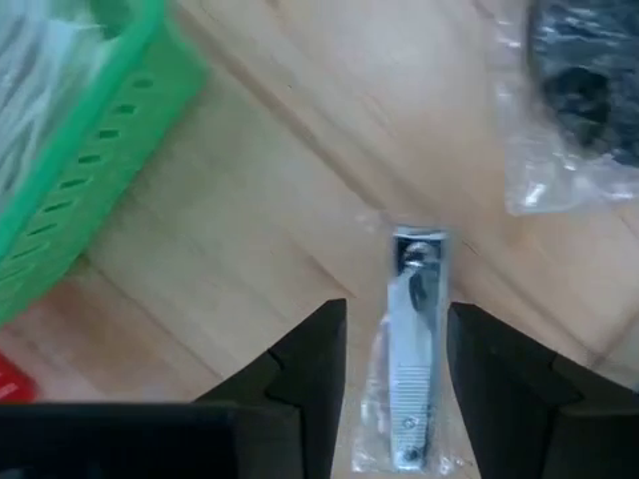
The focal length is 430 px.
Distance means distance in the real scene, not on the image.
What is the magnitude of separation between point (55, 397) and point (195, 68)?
0.124 m

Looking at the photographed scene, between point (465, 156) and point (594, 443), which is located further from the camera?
point (465, 156)

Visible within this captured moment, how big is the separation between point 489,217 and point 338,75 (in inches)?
2.44

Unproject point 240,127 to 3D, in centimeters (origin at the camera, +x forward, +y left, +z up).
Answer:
(13.5, 2.4, 3.4)

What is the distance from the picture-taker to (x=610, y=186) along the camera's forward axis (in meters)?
0.119

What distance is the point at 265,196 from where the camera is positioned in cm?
13.7

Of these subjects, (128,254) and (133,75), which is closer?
(133,75)

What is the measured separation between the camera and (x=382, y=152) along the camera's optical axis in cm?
12.9

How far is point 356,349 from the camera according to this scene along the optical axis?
139 millimetres

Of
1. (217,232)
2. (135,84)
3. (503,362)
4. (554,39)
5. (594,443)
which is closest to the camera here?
(594,443)

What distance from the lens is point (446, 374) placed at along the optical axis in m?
0.135

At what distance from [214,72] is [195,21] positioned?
16 mm

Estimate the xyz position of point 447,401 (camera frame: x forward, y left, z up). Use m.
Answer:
(0.137, -0.042, -0.053)

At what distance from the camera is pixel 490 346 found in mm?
76

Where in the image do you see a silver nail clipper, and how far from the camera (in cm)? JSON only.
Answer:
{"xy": [410, 349], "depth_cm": 12.8}

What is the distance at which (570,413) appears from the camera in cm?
5.3

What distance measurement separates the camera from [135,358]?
0.499 feet

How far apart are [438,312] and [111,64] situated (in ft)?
0.330
